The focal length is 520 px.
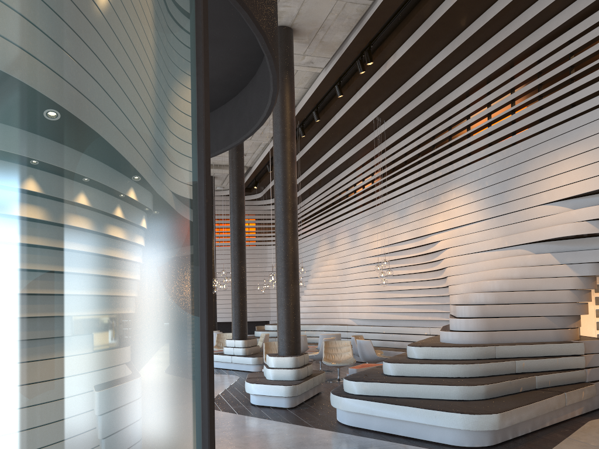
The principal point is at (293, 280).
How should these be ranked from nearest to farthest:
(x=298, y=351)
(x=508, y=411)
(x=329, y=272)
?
(x=508, y=411) → (x=298, y=351) → (x=329, y=272)

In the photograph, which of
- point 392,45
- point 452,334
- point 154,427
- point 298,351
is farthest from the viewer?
point 392,45

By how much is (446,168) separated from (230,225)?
5.24m

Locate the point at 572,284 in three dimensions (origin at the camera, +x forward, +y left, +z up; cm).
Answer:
(714, -387, -6)

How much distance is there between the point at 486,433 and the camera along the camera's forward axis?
526 cm

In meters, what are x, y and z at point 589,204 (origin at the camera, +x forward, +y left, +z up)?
(6.93, -3.98, 1.01)

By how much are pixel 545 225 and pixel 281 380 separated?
451 centimetres

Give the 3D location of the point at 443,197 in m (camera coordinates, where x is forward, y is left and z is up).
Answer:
(9.99, -2.91, 1.60)

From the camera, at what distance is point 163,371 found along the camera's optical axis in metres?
1.22

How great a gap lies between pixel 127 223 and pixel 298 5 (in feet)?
25.4

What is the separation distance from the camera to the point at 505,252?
8.27 meters

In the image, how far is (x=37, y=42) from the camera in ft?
3.38

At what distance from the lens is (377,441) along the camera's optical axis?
5590 mm

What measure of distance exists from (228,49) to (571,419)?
20.1ft

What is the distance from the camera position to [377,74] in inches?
389

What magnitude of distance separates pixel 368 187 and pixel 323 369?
4854mm

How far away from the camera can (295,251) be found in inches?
323

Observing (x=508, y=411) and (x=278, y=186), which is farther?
(x=278, y=186)

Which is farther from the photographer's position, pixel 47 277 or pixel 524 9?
pixel 524 9

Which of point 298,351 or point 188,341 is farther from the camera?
point 298,351

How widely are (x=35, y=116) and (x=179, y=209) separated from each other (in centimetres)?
38

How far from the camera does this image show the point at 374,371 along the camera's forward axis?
714 centimetres

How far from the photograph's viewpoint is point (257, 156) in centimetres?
1599
